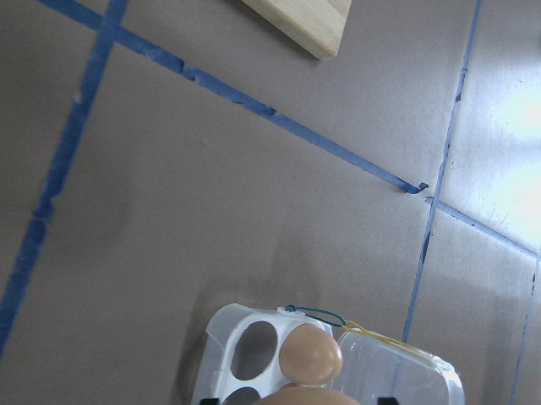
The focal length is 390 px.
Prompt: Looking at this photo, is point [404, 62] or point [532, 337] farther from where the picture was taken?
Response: Point [532, 337].

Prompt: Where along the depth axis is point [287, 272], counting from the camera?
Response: Point [287, 272] sits about 33.1 cm away.

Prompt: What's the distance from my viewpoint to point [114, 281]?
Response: The depth is 24.0 cm.

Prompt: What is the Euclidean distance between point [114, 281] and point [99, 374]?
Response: It's about 5.7 cm.

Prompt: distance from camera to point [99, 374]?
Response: Approximately 23.9 cm.

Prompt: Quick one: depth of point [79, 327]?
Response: Its depth is about 22.9 cm.

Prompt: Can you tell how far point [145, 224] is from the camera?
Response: The camera is 25.0 cm from point [145, 224].

